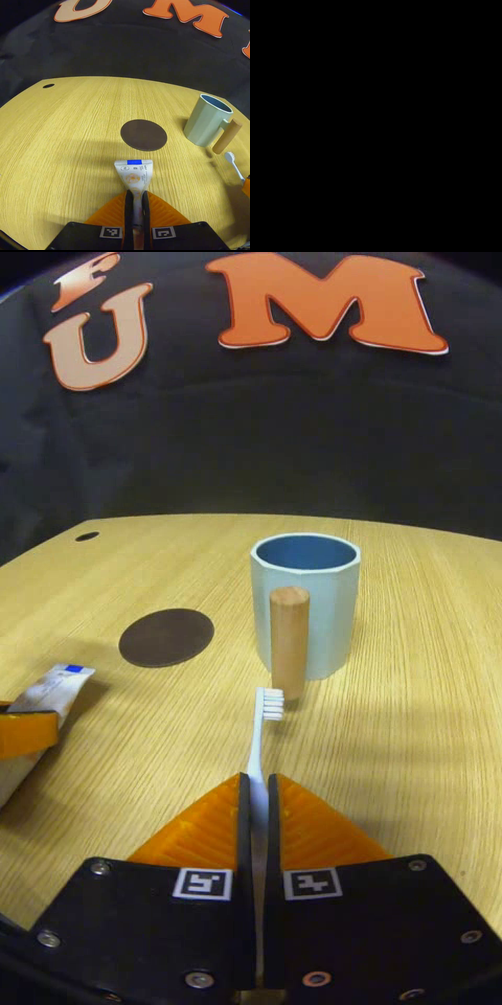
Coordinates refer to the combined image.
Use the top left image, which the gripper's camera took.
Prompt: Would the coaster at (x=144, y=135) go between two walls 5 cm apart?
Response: Nope

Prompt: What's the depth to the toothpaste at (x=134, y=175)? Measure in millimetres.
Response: 133 mm

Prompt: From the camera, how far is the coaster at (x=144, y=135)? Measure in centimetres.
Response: 23.1 cm

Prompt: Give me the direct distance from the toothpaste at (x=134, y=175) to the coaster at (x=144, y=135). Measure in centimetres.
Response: 11.5 cm

